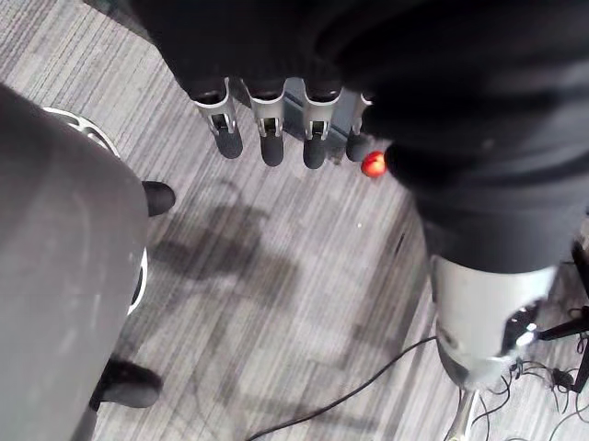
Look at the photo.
So how far away from us is the surface at (x=236, y=384) in this picture? No need to be exact. The surface at (x=236, y=384) is at a depth of 0.61 m.
Which is nearer to us in this shot, the surface at (x=233, y=280) or the surface at (x=75, y=230)? From the camera's viewpoint, the closer of the surface at (x=233, y=280) and the surface at (x=75, y=230) is the surface at (x=75, y=230).
how far the surface at (x=8, y=104) from the surface at (x=75, y=230)
No need to be exact. The 3D distance between the surface at (x=8, y=104) and the surface at (x=75, y=230) comes to 0.05 m.
Do you think the surface at (x=559, y=370) or the surface at (x=117, y=195) is closer to the camera? Of the surface at (x=559, y=370) and the surface at (x=117, y=195), the camera is closer to the surface at (x=117, y=195).
What is the distance between the camera and the surface at (x=33, y=181)? No need to be exact. The camera is separated from the surface at (x=33, y=181) by 0.11 m.
So how far away from us is the surface at (x=8, y=104) in this picture? No need to be exact. From where the picture was taken, the surface at (x=8, y=104) is about 0.11 m away.
What is the true 3D distance from the surface at (x=559, y=370) to the surface at (x=236, y=384)? No need to be exact. In the real scene, the surface at (x=559, y=370) and the surface at (x=236, y=384) are separated by 1.11 m, point to point.
